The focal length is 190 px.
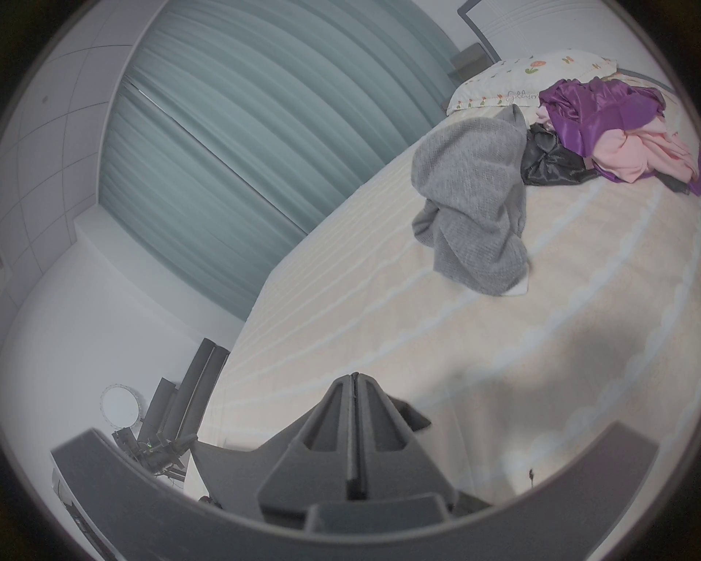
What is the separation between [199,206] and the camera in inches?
51.36

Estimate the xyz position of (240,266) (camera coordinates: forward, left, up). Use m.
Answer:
(1.733, 1.096, 0.131)

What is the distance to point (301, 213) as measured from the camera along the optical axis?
1376 millimetres

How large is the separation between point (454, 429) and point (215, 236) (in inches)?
78.56

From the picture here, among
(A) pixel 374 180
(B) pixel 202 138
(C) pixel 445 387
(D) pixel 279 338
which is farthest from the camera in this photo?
(B) pixel 202 138

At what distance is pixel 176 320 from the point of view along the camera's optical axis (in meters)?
1.667

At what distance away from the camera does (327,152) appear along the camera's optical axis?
3.619 feet

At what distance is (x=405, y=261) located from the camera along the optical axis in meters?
0.300

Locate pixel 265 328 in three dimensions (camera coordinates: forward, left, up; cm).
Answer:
(62.6, 29.7, -17.0)

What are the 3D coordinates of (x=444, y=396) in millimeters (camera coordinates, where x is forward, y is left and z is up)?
(142, -83, -103)

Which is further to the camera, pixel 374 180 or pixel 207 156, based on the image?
pixel 207 156

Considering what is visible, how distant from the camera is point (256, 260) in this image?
1670mm

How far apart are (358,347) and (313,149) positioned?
129.4 cm

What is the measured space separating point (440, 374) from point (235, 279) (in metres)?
2.141

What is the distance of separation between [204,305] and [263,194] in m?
1.658

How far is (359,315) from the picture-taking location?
0.302 m

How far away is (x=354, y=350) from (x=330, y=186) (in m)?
1.253

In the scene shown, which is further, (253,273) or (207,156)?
(253,273)

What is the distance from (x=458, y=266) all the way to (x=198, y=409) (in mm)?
2347

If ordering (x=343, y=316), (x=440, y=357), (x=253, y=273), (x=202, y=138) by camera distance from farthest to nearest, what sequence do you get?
(x=253, y=273) → (x=202, y=138) → (x=343, y=316) → (x=440, y=357)

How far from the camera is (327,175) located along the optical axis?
120.1 centimetres

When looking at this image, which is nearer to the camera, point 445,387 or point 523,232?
point 445,387

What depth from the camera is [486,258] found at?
14.2 centimetres
